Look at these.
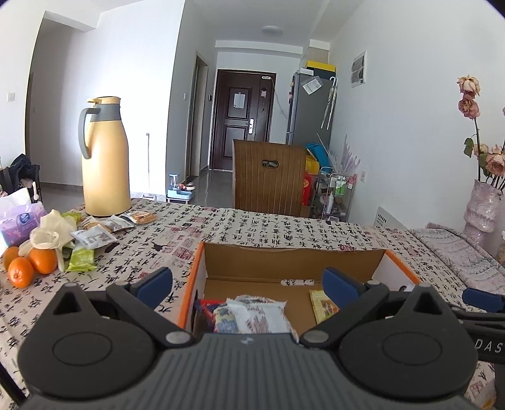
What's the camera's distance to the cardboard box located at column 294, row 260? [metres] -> 0.36
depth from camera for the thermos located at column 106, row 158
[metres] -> 0.49
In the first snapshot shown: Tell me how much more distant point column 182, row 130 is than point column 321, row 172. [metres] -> 0.85
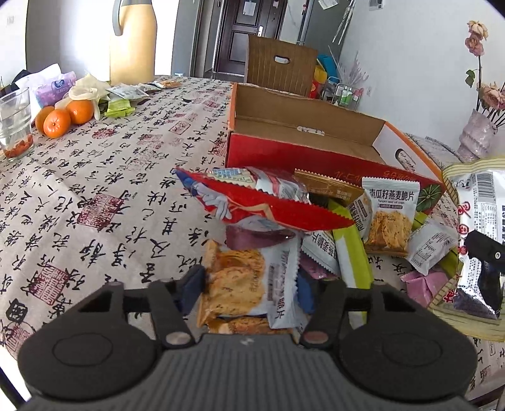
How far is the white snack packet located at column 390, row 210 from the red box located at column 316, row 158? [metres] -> 0.09
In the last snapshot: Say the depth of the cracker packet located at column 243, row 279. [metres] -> 0.13
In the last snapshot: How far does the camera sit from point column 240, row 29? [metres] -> 3.52
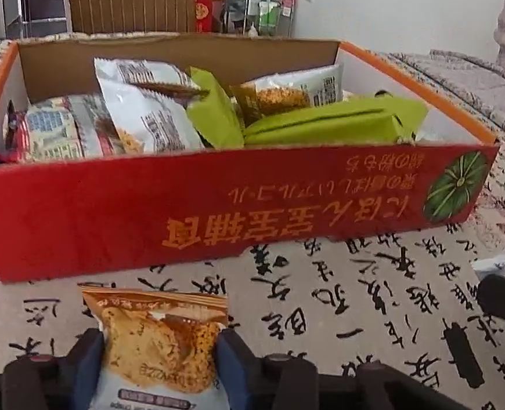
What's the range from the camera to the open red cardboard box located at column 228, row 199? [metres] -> 0.20
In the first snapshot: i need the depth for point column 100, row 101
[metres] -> 0.45
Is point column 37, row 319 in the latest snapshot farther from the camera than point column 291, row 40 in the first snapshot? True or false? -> false
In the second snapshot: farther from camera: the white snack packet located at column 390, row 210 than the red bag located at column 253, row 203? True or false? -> true
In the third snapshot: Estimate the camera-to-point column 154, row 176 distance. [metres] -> 0.18
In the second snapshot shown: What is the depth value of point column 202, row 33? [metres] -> 2.91
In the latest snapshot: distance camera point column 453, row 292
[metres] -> 0.24
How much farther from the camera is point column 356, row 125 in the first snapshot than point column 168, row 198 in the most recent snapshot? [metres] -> 1.76
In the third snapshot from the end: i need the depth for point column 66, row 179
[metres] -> 2.71
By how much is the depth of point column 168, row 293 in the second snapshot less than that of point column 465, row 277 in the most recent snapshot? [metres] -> 0.17
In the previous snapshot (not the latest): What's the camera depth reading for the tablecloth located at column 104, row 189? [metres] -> 0.22
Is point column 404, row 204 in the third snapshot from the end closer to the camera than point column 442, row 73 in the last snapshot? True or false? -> false
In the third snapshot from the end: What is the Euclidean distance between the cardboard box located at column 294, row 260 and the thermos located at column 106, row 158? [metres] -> 0.48
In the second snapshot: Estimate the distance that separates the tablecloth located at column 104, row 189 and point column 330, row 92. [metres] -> 2.26
